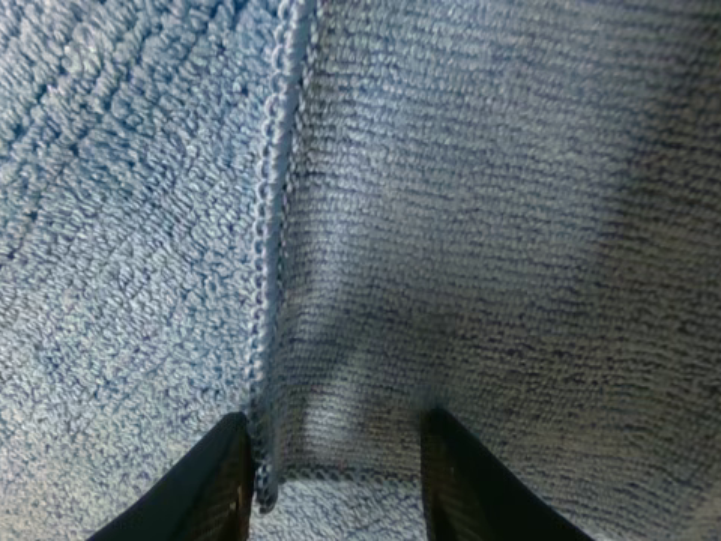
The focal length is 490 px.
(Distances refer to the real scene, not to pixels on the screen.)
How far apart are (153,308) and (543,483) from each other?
0.091 meters

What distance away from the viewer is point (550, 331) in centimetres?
9.3

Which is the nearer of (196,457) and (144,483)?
(196,457)

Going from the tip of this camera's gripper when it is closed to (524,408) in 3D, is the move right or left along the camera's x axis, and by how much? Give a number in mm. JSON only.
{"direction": "right", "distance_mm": 39}

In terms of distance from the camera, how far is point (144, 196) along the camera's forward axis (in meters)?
0.080

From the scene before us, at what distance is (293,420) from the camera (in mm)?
100

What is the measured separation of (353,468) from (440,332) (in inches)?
1.55

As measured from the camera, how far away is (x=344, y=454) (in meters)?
0.105

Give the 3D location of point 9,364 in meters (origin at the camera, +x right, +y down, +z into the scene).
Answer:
(-0.072, 0.019, 0.095)

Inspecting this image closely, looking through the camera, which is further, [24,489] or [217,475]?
[24,489]

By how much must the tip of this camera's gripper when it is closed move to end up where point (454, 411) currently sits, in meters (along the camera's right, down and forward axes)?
(0.025, -0.006, 0.005)

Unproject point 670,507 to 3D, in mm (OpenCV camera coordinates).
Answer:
(68, 52, 110)

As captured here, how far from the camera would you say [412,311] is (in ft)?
0.294

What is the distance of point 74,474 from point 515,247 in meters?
0.109

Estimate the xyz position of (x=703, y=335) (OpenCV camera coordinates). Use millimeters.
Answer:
(63, 12, 93)

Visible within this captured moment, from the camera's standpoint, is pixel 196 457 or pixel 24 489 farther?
pixel 24 489

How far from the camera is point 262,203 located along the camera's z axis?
0.078 meters

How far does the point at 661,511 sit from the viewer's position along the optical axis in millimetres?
111

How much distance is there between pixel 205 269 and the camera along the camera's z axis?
0.085 m

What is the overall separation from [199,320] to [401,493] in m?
0.061

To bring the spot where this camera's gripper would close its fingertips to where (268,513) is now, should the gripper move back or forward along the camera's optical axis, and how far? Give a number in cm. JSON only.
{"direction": "forward", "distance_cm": 1.7}

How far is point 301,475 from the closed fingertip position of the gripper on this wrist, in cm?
1.9

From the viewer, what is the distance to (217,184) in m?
0.079
